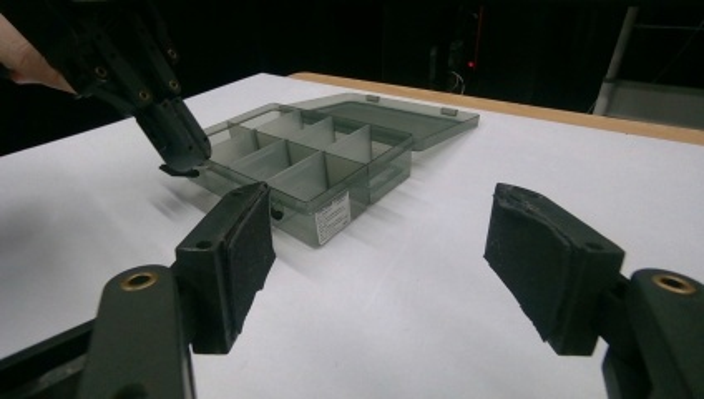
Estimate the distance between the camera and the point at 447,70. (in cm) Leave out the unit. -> 188
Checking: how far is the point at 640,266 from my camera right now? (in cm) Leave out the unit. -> 22
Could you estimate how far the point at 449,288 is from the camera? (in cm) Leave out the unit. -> 22
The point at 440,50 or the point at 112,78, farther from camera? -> point at 440,50
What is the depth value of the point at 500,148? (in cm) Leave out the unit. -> 37
